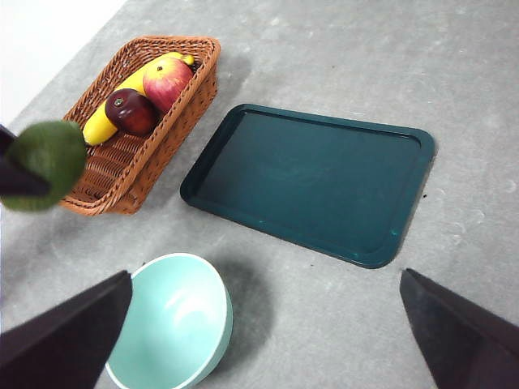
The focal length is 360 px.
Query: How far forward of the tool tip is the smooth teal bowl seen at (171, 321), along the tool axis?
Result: 19.3 centimeters.
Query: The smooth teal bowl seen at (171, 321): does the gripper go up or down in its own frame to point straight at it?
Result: Down.
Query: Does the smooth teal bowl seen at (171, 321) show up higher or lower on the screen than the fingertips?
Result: Lower.
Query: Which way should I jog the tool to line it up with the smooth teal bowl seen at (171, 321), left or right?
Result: Left.
